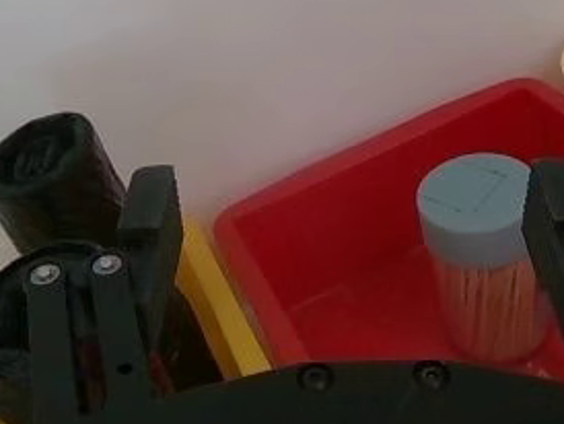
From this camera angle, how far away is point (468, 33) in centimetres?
40.6

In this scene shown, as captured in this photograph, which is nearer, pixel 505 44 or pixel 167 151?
pixel 167 151

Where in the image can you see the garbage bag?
(1, 342)

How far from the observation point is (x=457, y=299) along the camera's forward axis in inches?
13.91

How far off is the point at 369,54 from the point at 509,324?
0.460ft

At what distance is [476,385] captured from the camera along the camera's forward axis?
116 millimetres

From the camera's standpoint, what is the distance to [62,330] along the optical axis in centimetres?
14.7

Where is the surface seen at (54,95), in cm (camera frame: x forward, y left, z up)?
(34.2, 9.5, 4.9)

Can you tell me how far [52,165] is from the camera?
28.0 centimetres

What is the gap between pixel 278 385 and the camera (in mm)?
119

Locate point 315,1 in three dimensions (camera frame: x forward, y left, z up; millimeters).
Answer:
(362, -16, 96)

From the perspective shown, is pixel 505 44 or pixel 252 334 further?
pixel 505 44

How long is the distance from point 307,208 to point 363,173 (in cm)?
3.3

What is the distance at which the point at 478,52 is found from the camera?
41.4 centimetres

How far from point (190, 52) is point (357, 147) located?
0.106 metres

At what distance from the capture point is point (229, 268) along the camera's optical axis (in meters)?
0.372

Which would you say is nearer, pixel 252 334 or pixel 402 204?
pixel 252 334

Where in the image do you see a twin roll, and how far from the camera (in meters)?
[52,173], 0.269 meters

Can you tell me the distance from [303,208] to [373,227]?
0.149 feet
